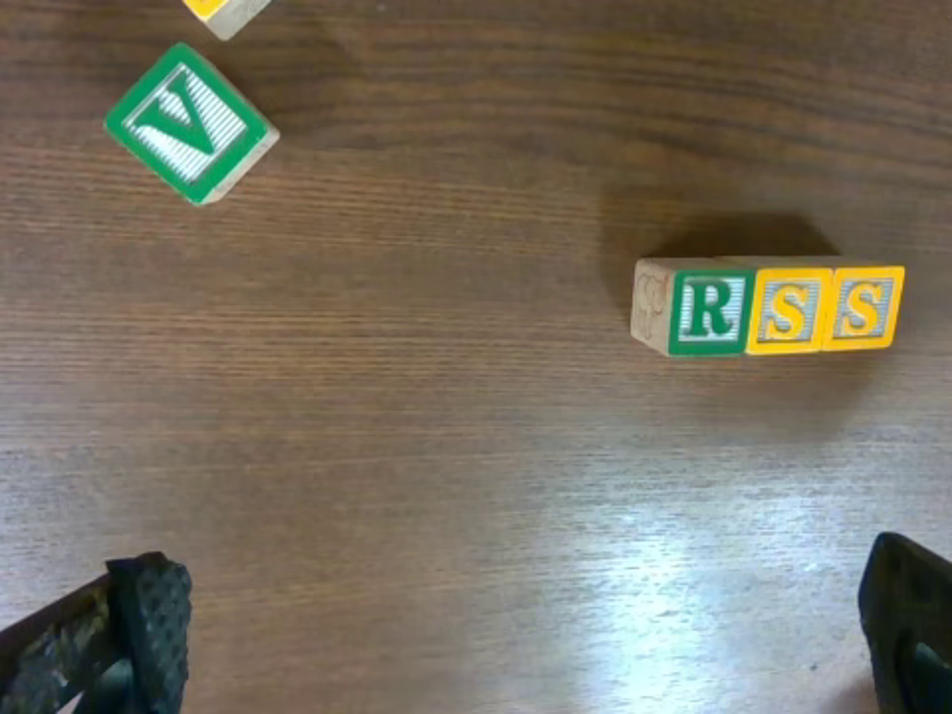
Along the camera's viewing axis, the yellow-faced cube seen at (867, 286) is 229 mm out.
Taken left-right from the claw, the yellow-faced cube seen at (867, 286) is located 130 mm to the right.
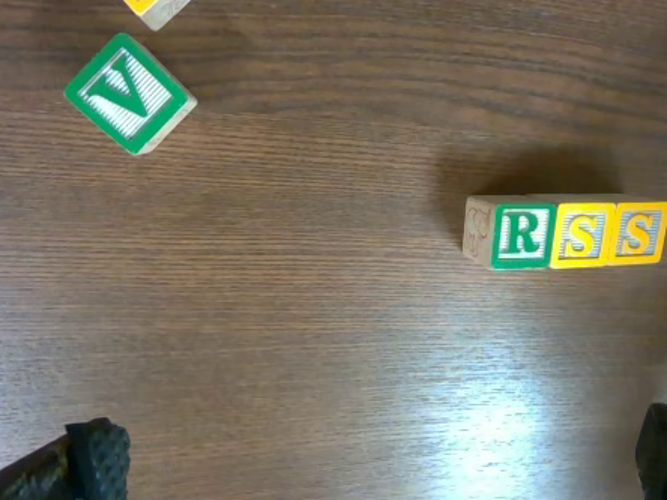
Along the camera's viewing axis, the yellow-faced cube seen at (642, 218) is 229 mm out.
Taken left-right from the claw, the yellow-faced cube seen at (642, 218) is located 131 mm to the right.
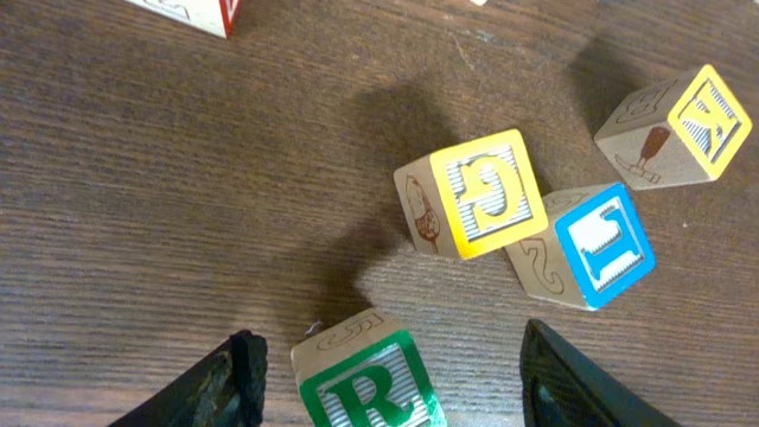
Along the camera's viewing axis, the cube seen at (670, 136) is 132 mm out.
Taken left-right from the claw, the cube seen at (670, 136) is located 102 mm to the right.
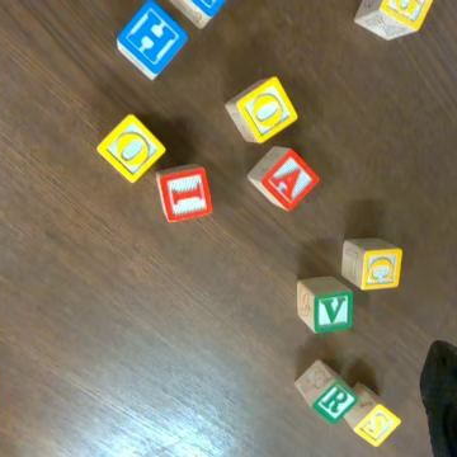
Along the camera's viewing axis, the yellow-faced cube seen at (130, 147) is 249 mm out.
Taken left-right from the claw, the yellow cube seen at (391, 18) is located 125 mm to the right.
